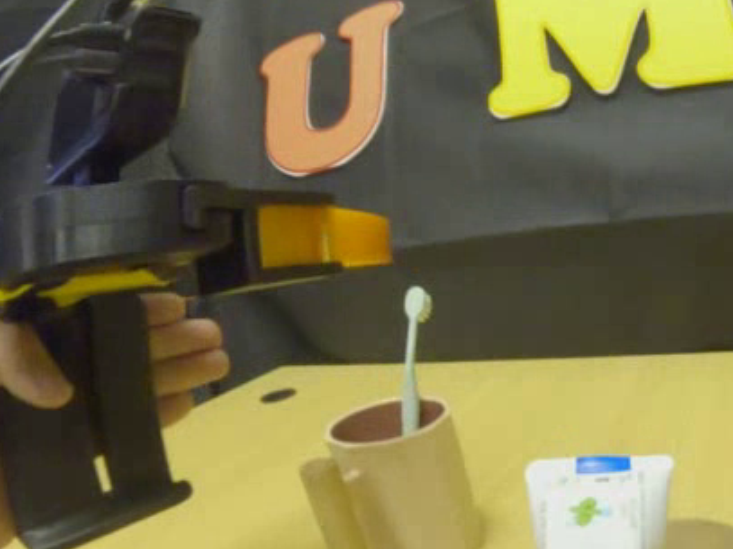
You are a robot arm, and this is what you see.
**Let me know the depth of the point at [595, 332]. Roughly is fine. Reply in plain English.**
Along the camera's viewing axis, the point at [595, 332] is 615 millimeters out.

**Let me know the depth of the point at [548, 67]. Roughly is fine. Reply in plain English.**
Along the camera's viewing axis, the point at [548, 67] is 638 millimeters out.

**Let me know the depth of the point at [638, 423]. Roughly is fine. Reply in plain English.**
Along the camera's viewing axis, the point at [638, 423] is 397 millimeters out.

